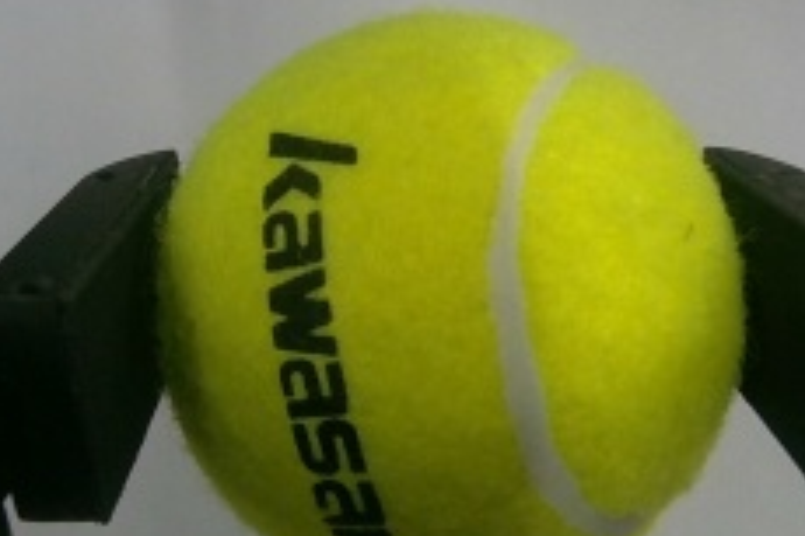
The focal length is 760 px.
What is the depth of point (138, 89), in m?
0.24
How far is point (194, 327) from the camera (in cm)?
8.0
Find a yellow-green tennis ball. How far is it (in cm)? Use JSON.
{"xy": [453, 320], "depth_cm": 6.9}
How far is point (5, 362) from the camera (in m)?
0.07
